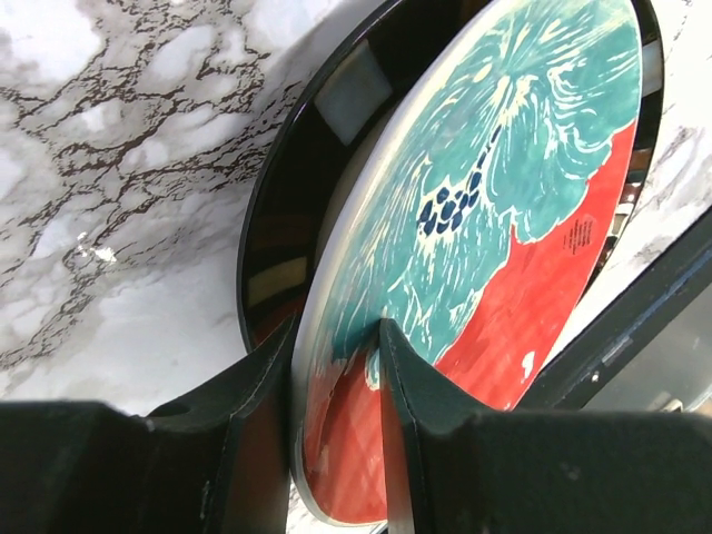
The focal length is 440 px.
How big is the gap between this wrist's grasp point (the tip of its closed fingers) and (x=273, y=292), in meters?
0.032

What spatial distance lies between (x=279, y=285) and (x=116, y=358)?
2.62 inches

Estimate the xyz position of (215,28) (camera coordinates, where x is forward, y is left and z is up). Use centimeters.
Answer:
(12.4, 4.1, 7.0)

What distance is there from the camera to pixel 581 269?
0.767ft

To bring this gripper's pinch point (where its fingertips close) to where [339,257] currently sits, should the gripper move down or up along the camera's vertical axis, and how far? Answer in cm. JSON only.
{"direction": "up", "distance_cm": 2.2}

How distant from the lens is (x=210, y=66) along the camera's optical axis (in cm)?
12.8

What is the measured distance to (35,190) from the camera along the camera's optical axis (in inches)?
4.80

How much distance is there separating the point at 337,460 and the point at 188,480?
105mm

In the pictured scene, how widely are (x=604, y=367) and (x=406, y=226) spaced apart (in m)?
0.376

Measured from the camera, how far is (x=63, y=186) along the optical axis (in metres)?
0.125

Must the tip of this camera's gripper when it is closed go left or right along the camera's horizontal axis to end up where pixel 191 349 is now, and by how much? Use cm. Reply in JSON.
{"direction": "left", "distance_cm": 6.1}

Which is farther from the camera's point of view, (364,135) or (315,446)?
(364,135)

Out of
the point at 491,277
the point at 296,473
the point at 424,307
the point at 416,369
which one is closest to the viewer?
the point at 416,369

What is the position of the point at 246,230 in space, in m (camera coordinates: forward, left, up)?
(0.153, 0.039, 0.015)

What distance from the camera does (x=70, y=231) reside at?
0.432ft

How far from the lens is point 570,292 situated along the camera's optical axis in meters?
0.238

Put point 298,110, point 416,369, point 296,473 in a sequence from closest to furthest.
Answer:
point 416,369 < point 296,473 < point 298,110

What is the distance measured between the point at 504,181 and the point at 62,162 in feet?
0.499

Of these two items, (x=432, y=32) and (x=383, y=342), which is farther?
(x=432, y=32)

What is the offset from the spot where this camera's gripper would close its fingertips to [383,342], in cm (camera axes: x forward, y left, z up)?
(-3.1, -1.3, 0.0)

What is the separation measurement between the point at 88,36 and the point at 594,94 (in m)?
0.174

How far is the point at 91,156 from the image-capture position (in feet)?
0.409

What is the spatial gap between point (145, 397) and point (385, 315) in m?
0.105

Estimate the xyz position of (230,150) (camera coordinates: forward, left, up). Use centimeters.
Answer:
(14.4, 4.2, 4.0)

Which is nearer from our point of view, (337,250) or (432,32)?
(337,250)

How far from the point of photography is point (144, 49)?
118mm

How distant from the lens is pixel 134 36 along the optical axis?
116 millimetres
